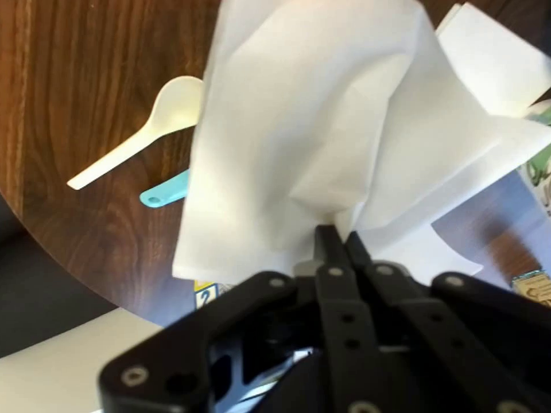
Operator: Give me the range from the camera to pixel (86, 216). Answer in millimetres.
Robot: 359
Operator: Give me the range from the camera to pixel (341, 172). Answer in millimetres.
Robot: 160
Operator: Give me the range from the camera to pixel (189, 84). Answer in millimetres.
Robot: 281
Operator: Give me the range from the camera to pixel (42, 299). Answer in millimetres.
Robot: 1206
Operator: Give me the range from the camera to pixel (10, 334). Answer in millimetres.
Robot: 1290
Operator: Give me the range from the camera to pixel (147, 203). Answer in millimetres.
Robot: 353
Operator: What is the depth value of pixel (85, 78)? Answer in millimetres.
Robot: 271
